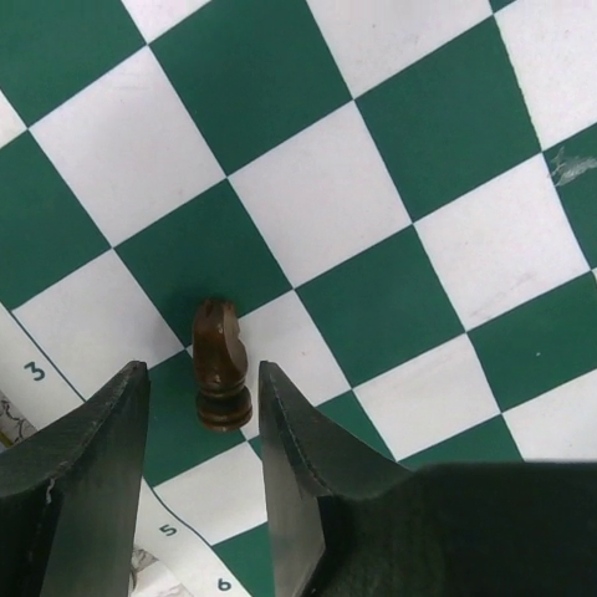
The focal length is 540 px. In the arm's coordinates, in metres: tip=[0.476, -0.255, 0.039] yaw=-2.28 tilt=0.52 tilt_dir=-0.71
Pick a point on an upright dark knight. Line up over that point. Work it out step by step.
Upright dark knight: at (220, 356)
Going straight down, the gripper lands at: (202, 373)
Error right in the image: about 0.006 m
Error up in the image: about 0.007 m
Image right, in the arm's axes = (cos(yaw), sin(yaw)) = (cos(-2.28), sin(-2.28)) = (-0.651, -0.759)
Image up, in the arm's axes = (-sin(yaw), cos(yaw)) = (0.759, -0.651)
Move = error right * image right + error up * image up = 0.006 * (-0.651, -0.759) + 0.007 * (0.759, -0.651) = (0.001, -0.009) m
New position = tip + move = (0.476, -0.255) + (0.001, -0.009) = (0.477, -0.264) m
Length of the move = sqrt(0.001^2 + (-0.009)^2) = 0.009 m
Lined up before the move (within 0.02 m)? 0.009 < 0.02, so yes
